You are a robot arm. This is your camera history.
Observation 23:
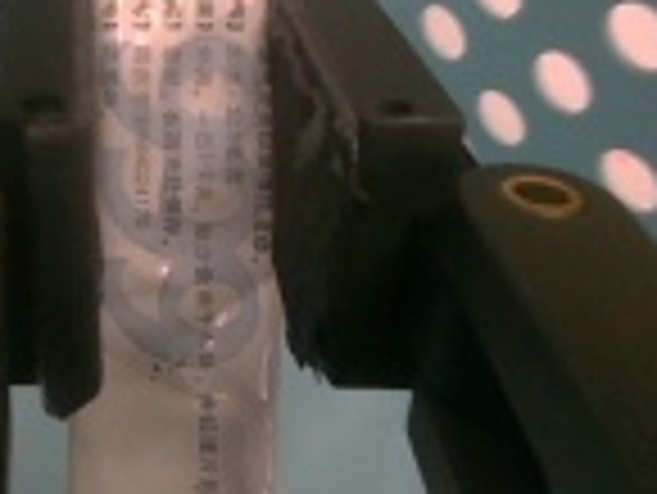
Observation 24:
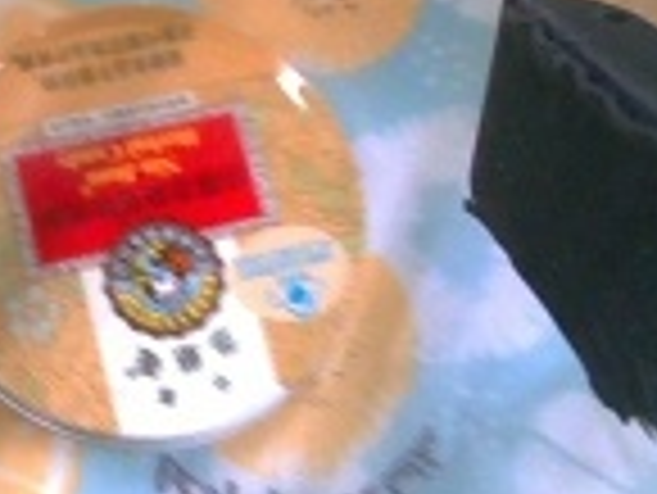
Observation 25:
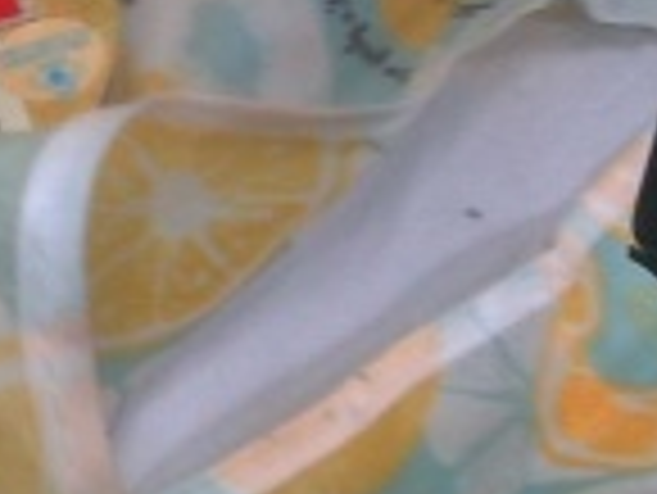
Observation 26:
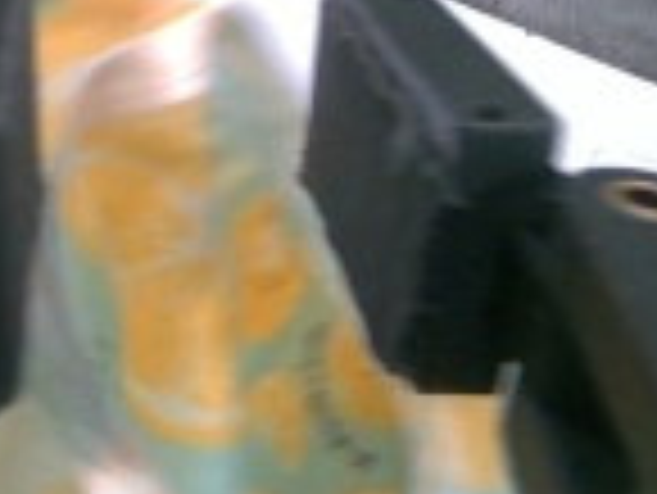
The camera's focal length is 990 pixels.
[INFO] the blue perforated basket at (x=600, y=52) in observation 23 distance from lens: 5.0 inches.
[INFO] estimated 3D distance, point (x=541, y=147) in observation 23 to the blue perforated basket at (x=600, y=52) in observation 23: 0.8 inches.
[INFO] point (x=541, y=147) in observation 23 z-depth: 5.7 inches.
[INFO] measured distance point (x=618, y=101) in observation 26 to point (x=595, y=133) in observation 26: 1.1 inches.
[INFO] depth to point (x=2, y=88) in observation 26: 3.4 inches.
